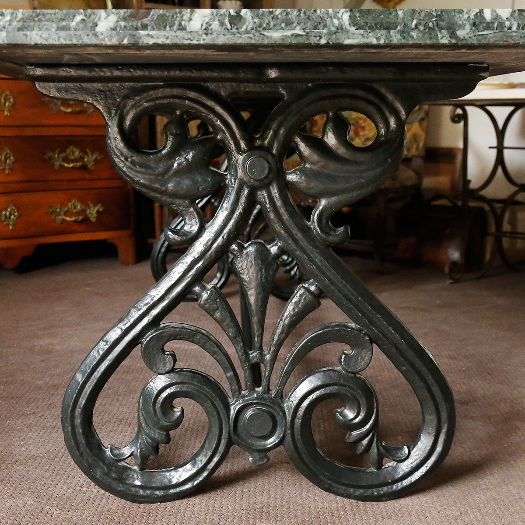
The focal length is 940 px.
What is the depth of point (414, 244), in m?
2.60
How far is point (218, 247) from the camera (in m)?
1.26
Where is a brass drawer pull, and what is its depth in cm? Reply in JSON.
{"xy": [72, 158], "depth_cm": 244.7}
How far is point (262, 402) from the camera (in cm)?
129.1
